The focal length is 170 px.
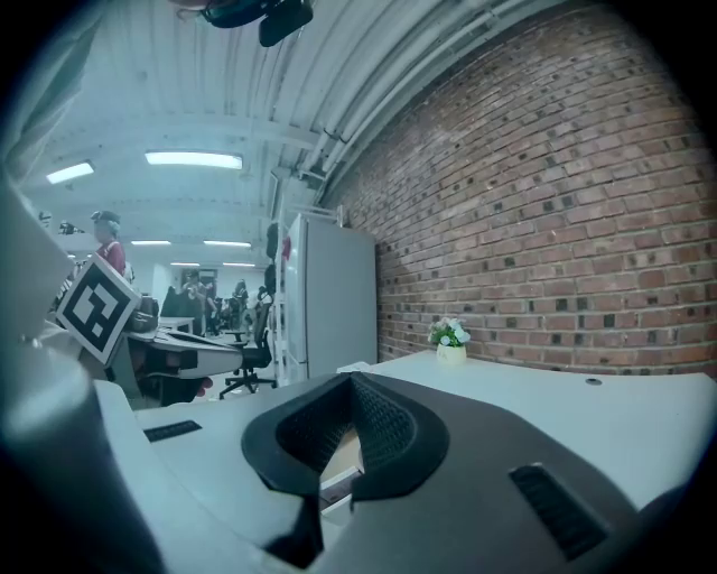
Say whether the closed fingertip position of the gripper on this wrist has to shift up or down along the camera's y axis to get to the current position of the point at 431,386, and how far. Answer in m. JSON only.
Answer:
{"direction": "down", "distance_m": 0.250}

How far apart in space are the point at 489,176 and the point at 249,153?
2332 millimetres

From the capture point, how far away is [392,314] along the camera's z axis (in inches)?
42.44

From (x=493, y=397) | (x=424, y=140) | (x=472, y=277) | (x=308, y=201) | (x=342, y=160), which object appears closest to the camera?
(x=493, y=397)

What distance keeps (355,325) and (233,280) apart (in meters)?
3.856

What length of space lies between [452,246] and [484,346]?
0.475 m

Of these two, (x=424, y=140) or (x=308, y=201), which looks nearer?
(x=424, y=140)

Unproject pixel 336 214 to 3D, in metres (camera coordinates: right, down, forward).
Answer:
(-0.209, -0.708, 1.566)

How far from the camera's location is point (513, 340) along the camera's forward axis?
0.499 metres

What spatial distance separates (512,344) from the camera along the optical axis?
50.0 centimetres

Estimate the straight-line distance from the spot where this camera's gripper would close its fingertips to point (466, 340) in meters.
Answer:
0.628

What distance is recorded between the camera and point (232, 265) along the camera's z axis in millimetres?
3483

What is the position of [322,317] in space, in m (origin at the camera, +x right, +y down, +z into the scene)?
(-0.201, 0.168, 0.925)

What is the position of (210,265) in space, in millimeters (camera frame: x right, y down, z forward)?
(-3494, -532, 3248)

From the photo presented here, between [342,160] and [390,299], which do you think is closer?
[390,299]

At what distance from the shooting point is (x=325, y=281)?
0.948 meters

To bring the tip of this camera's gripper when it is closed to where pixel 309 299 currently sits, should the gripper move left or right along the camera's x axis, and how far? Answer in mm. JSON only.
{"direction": "left", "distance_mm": 255}

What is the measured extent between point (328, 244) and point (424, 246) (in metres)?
0.537

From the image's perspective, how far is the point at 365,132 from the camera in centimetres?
123.6

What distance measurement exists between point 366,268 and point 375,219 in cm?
42.0

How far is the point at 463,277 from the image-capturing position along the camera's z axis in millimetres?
696

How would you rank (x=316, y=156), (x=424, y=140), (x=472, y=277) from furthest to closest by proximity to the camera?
(x=316, y=156), (x=424, y=140), (x=472, y=277)

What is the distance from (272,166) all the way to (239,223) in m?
1.800

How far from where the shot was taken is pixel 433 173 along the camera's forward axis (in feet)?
2.601

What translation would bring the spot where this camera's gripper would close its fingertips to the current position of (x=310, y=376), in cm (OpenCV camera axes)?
(-25.8, 44.2, 76.5)

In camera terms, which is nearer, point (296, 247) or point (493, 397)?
point (493, 397)

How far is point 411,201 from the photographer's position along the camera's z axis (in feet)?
3.071
